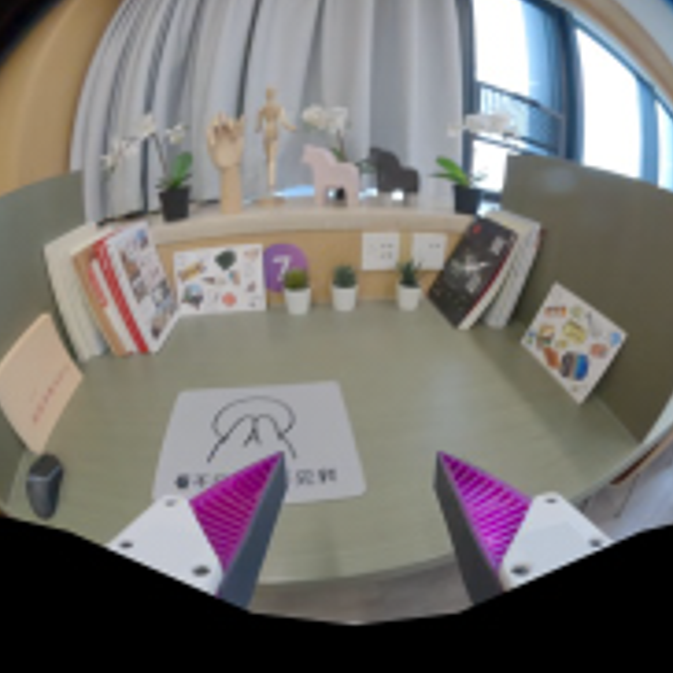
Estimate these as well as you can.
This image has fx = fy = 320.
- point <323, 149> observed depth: 0.656 metres
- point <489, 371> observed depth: 0.521 metres
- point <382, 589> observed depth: 0.769 metres
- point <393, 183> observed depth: 0.703 metres
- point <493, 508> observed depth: 0.094 metres
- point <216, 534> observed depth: 0.085 metres
